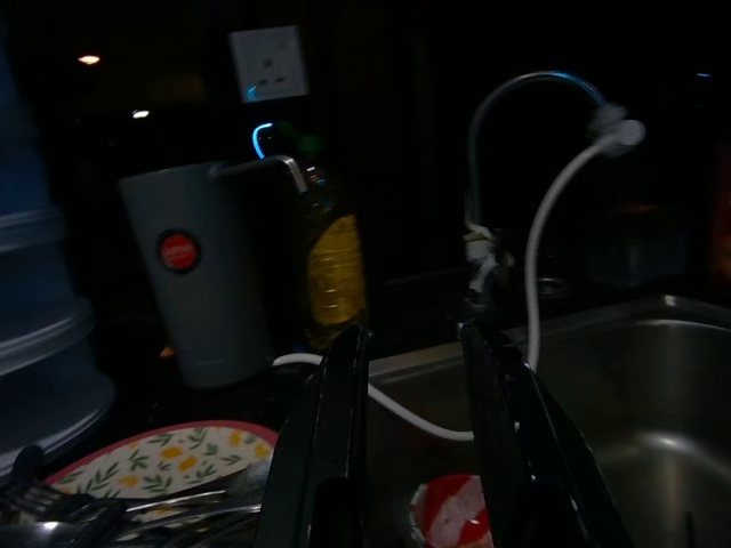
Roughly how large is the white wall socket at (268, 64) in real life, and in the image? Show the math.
True size ≈ 7.9 cm
Endpoints: (262, 29), (274, 99)
Apparent size = √((274 − 262)² + (99 − 29)²) = 71 px
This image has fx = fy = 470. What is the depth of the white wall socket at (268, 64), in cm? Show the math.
Distance = focal length × true size / apparent size = 470 × 7.9 / 71 = 52.3 cm
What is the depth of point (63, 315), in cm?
43.3
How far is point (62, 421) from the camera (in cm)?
42.6
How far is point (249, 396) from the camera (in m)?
0.474
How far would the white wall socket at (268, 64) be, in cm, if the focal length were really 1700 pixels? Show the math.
Distance = focal length × true size / apparent size = 1700 × 7.9 / 71 = 189.2 cm
